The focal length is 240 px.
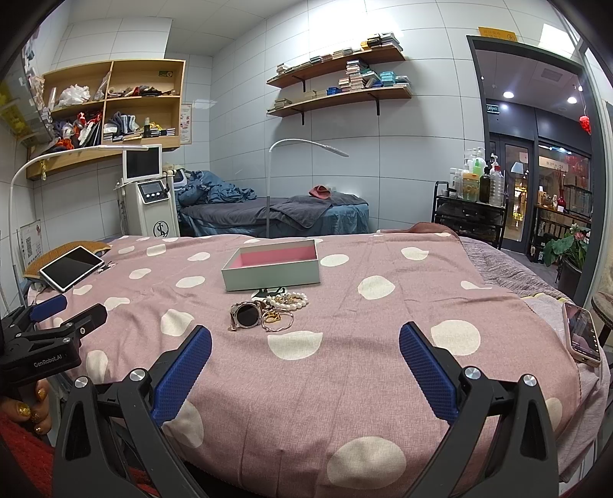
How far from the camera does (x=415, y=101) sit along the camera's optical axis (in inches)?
45.94

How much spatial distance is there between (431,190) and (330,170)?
0.796 meters

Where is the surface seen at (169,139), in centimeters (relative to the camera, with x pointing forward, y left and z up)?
(155.6, 115.5, 100.6)

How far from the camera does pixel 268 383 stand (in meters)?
0.219

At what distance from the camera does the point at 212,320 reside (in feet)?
1.157

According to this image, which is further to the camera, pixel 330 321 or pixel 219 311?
pixel 219 311

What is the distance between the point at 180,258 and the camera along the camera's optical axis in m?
0.649

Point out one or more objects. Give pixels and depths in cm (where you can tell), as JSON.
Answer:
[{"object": "box", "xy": [274, 266], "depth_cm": 45.1}, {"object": "watch", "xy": [245, 314], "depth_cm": 33.7}, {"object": "phone", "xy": [582, 333]}]

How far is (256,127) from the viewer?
2115mm

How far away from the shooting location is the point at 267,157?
213.5 cm

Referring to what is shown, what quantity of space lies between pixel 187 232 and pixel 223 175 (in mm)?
1104

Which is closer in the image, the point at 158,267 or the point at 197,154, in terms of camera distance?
the point at 158,267

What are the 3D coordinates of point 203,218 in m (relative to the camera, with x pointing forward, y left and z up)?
(1.738, 0.819, 0.317)

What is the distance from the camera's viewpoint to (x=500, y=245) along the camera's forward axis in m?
0.739

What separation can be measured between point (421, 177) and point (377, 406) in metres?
1.491

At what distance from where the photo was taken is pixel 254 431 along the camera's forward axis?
17.0cm

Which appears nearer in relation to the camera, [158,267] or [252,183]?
[158,267]

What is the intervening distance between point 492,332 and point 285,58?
2.480m
